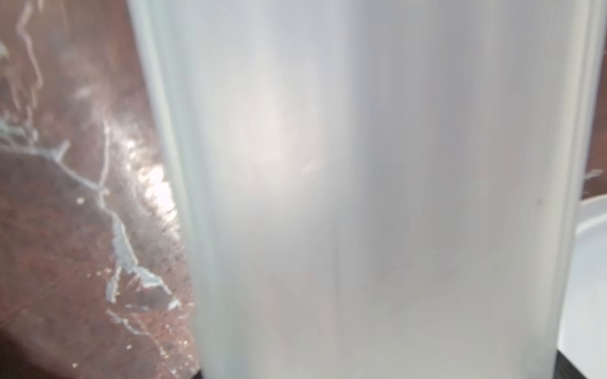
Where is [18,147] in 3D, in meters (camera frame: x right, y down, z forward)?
(-0.086, -0.013, 0.137)

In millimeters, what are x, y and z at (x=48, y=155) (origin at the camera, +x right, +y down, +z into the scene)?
(-79, -11, 138)

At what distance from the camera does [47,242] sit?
147 millimetres

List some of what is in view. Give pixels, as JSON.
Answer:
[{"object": "frosted white pencil case", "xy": [373, 113]}]

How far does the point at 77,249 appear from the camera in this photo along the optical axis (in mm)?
147

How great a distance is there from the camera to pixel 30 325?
155 mm

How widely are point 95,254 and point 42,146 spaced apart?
0.037 m

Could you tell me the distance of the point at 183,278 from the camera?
0.494ft

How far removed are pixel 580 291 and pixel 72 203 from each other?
0.195m

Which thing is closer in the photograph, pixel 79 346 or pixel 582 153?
pixel 582 153

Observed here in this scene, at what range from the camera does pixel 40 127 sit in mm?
136

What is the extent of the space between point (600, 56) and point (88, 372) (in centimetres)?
23.0

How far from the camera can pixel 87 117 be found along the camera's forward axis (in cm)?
13.4

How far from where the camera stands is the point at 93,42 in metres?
0.128

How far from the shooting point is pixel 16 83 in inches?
5.19

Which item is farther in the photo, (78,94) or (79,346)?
(79,346)
